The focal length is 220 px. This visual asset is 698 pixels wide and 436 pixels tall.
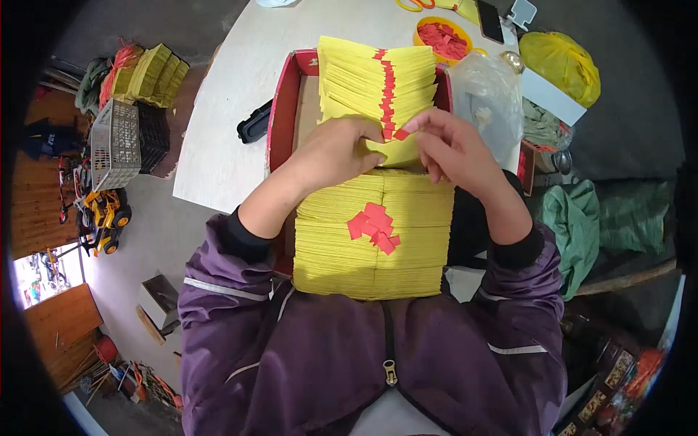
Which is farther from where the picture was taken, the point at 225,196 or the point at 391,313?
the point at 225,196

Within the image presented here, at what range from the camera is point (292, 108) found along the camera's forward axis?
15.09 inches

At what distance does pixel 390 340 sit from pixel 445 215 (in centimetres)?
18.3

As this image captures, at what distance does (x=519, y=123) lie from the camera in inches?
15.14

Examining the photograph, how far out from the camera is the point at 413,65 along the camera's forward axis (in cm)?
27.8

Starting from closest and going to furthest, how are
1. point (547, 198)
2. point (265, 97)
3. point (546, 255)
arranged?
1. point (546, 255)
2. point (265, 97)
3. point (547, 198)

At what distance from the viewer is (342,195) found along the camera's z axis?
0.953 ft

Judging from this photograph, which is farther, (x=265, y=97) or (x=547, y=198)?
(x=547, y=198)

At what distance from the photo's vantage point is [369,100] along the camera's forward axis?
0.939 ft

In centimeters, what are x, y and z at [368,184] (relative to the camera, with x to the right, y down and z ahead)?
(2.1, -4.3, 29.2)

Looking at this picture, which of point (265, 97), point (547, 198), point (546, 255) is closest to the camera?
point (546, 255)

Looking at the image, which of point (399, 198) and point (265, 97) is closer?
point (399, 198)

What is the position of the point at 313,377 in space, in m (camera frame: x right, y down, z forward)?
(-0.037, 0.151, 0.168)

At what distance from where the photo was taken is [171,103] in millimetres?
1058

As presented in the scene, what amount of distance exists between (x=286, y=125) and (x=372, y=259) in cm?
28.1

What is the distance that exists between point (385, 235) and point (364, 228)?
0.030 meters

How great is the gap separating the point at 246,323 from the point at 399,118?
34.0cm

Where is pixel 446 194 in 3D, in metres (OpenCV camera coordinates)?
(0.132, -0.031, 0.292)

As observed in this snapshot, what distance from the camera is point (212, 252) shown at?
20.8cm

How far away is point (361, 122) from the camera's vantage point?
0.250 m

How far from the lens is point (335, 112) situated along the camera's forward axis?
1.034 feet

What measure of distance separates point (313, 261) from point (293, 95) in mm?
310

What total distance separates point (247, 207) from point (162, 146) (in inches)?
60.07
